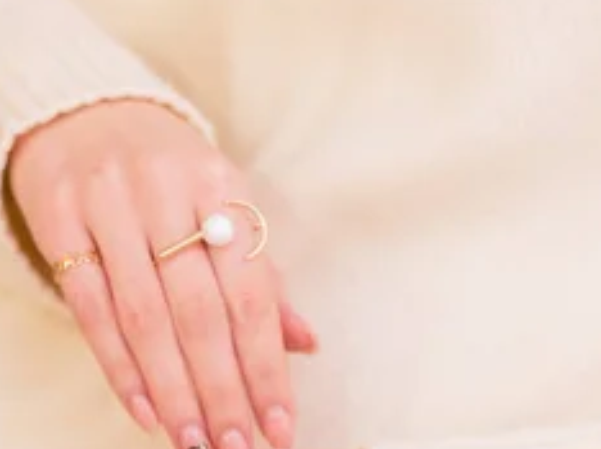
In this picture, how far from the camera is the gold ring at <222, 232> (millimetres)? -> The z-distance from the camera to the gold ring at <222, 232> is 1088 millimetres.
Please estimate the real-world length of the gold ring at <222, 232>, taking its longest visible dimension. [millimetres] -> From one end to the other, the gold ring at <222, 232> is roughly 47 millimetres.
